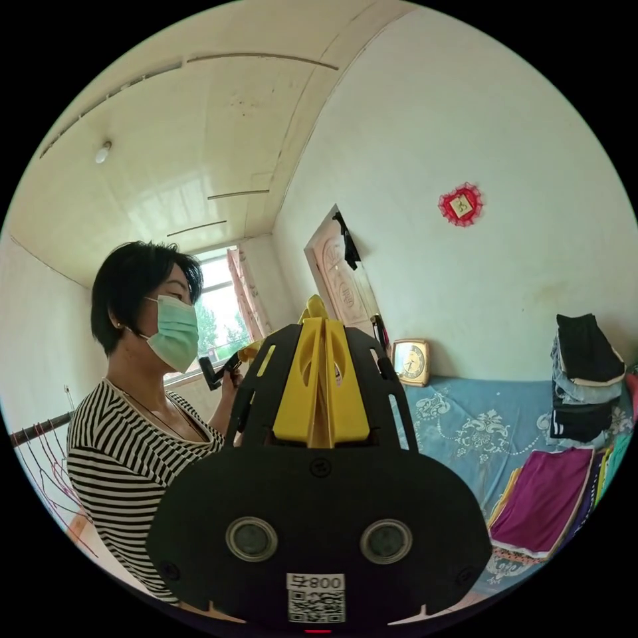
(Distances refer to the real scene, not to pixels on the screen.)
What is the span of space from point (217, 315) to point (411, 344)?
3929 millimetres

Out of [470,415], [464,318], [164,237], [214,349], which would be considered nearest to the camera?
[470,415]

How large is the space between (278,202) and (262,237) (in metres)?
1.20

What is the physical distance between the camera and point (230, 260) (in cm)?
384.7

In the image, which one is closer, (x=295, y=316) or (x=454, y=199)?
(x=454, y=199)

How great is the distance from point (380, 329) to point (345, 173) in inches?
70.44

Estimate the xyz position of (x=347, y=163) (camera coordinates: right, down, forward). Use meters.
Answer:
(0.286, -1.710, 1.540)

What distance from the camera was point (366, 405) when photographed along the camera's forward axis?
2.66 inches

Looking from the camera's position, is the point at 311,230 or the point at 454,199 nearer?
the point at 454,199

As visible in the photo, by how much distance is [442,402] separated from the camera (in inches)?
40.31

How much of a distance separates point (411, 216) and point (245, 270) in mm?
3531

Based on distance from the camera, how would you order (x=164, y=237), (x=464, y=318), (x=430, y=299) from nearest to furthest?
(x=464, y=318) < (x=430, y=299) < (x=164, y=237)

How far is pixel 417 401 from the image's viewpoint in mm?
1178

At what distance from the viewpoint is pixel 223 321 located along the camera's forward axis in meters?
3.87

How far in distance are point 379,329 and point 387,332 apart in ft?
0.47

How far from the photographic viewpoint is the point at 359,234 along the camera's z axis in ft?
5.94

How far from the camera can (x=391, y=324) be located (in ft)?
5.95

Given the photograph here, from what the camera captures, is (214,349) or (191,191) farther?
(214,349)

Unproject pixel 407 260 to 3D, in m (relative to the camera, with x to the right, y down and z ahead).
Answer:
(0.733, -0.535, 1.423)

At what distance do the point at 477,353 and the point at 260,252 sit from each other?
435.5 centimetres

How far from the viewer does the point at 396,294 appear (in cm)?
164.8

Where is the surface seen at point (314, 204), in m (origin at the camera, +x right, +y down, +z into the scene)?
(-0.101, -1.712, 2.343)

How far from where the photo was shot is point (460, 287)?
1074 mm
